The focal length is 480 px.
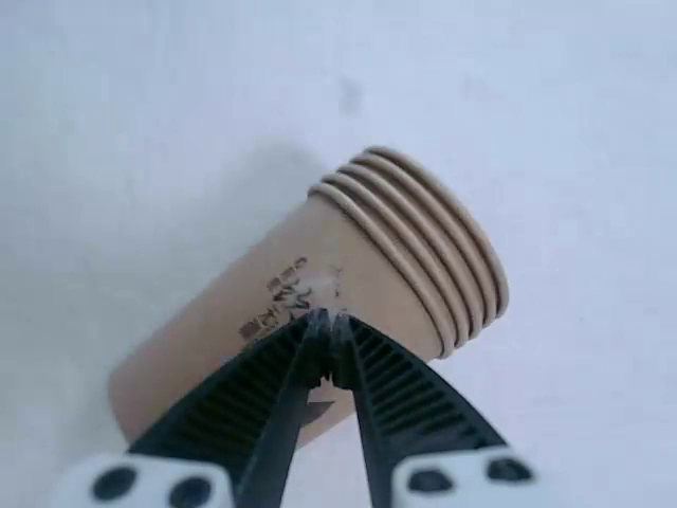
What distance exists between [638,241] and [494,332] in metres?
0.095

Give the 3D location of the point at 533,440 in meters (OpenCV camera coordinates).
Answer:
(0.091, 0.087, 0.217)

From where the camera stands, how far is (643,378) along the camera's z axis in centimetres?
23.6

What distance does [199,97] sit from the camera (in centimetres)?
19.8

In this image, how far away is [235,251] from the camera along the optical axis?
7.57 inches

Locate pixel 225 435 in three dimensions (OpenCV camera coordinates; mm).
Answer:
(-20, 34, 88)

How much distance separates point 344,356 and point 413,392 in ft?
0.088

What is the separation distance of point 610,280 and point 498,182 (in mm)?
75

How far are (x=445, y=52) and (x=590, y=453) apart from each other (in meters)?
0.201

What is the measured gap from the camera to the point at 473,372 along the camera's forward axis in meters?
0.213

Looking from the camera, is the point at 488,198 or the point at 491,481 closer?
the point at 491,481

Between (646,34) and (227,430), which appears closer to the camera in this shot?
(227,430)

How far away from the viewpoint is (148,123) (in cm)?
19.1

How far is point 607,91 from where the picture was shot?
25.4 centimetres

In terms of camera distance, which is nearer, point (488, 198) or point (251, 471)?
point (251, 471)

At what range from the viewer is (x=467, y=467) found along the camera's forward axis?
7.6cm

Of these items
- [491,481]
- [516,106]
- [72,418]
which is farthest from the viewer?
[516,106]

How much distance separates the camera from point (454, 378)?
210 mm

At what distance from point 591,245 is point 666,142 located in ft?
0.258

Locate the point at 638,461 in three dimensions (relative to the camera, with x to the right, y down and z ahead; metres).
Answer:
(0.148, 0.103, 0.231)

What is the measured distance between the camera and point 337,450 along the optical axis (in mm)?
193

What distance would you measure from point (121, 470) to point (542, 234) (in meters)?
0.209

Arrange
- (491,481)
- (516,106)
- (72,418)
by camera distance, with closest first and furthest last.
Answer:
(491,481) → (72,418) → (516,106)
